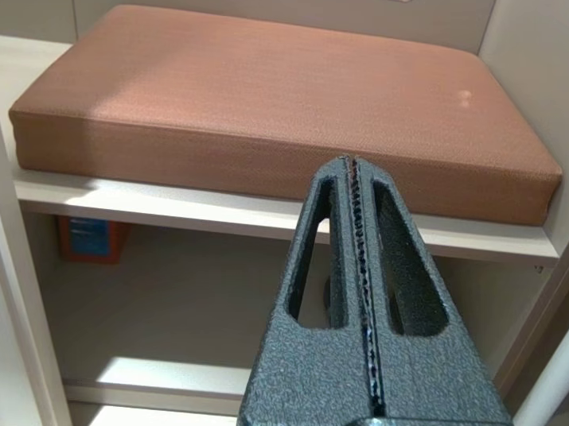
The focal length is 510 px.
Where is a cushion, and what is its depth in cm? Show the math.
Pixel: (281, 96)
Edges: (34, 82), (540, 139)
Span in pixels = √((540 − 34)² + (139 − 82)²) = 509 px
Actual span ≈ 67.7 cm
Depth = focal length × actual span ÷ span in pixels = 510 × 67.7 ÷ 509 = 67.8 cm
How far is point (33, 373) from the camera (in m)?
0.646
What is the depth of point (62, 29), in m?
0.988
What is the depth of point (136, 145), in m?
0.626
